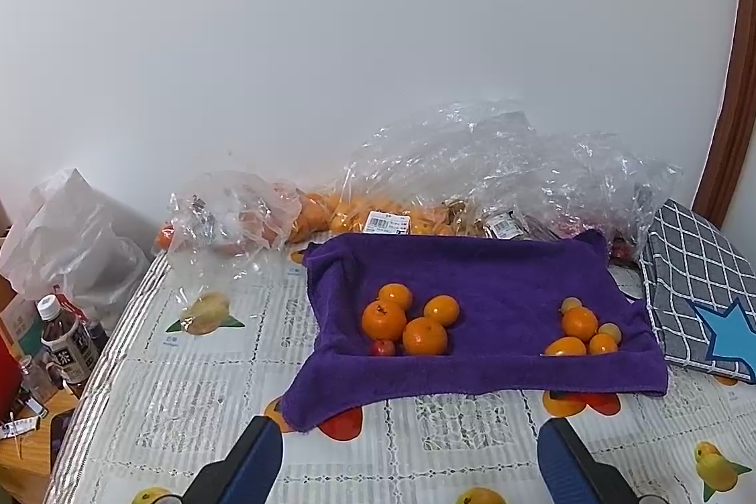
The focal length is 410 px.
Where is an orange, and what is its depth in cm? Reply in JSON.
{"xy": [381, 319], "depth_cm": 37.9}
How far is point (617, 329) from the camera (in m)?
0.404
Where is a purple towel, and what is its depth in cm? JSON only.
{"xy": [508, 286], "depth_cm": 48.9}
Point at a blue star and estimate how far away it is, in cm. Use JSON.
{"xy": [735, 341], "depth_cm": 41.0}
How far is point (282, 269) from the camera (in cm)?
48.7
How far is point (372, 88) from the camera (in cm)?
52.6
